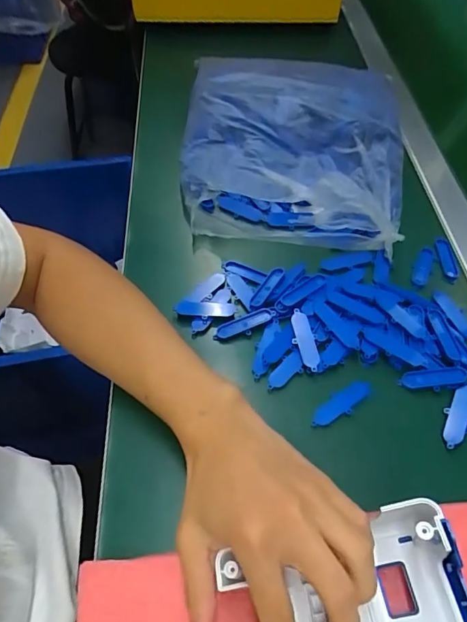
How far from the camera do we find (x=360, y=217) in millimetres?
431

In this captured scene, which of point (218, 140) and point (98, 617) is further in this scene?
point (218, 140)

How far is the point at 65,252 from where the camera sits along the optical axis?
0.377 meters

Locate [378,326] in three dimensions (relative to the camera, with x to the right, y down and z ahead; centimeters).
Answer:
(13.0, 1.4, 38.6)

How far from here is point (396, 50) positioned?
891 mm

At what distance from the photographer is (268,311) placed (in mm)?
403

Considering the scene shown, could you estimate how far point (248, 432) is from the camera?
0.286 meters

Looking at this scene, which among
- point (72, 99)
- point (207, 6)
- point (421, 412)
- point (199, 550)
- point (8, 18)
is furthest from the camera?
point (8, 18)

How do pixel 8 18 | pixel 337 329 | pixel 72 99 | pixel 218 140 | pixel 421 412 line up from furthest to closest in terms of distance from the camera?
pixel 8 18 → pixel 72 99 → pixel 218 140 → pixel 337 329 → pixel 421 412

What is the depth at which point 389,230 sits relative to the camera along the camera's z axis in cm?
43.1

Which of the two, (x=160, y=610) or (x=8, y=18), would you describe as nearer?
(x=160, y=610)

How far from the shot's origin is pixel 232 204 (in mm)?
488

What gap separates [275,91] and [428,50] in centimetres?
61.6

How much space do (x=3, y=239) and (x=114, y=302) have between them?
0.091 metres

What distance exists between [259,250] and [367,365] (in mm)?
175

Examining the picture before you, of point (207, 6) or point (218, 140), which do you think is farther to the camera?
point (207, 6)

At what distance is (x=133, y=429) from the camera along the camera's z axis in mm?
348

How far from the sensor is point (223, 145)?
530mm

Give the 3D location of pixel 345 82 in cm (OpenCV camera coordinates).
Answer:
(13.8, -28.1, 54.3)

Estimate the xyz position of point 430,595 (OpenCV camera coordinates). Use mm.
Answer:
(116, 168, 249)

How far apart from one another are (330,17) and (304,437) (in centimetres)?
69.8

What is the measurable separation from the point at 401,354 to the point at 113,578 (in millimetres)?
277

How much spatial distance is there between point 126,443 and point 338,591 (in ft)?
0.625
